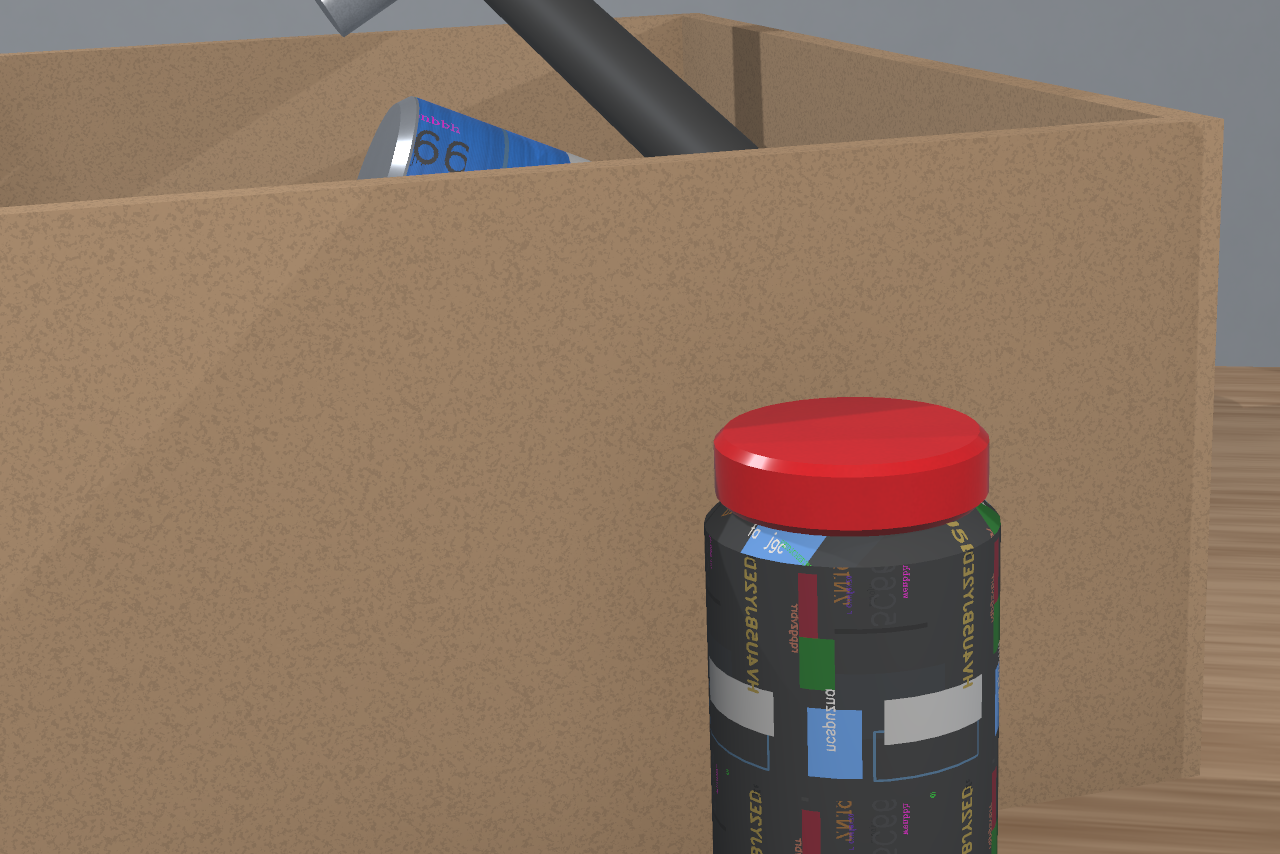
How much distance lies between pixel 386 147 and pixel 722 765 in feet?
1.067

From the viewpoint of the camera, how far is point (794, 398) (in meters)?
0.497

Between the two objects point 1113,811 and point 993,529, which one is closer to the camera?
point 993,529

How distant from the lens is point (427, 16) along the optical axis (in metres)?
2.985

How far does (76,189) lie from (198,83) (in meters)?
0.062

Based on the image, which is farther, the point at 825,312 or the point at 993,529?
the point at 825,312

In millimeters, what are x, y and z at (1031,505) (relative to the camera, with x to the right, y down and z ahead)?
(95, 19, 522)

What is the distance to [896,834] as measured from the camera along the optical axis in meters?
0.443

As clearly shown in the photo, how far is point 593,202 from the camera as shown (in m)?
0.472

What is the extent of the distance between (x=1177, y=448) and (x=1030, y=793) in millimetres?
95

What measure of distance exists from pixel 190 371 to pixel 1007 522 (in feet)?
0.654

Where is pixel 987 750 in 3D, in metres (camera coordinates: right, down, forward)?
(0.073, 0.068, 0.453)

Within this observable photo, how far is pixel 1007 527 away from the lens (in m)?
0.522

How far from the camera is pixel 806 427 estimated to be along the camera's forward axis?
0.454 metres

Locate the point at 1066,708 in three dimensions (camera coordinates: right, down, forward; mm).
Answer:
(107, 71, 540)

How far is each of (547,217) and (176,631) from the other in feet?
0.398

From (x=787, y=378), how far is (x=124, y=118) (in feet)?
1.343

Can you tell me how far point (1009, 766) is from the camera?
53.9 centimetres

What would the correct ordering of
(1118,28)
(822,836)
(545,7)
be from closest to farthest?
(822,836) < (545,7) < (1118,28)

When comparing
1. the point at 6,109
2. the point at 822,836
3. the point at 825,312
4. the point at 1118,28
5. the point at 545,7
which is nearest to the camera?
the point at 822,836

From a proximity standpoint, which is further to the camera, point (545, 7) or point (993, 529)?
point (545, 7)

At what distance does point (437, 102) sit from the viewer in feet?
2.788

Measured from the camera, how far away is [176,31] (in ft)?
9.660
